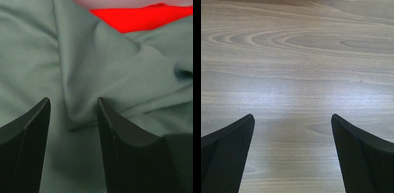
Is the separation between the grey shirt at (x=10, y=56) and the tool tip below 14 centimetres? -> yes
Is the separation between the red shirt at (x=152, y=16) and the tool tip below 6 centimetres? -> no
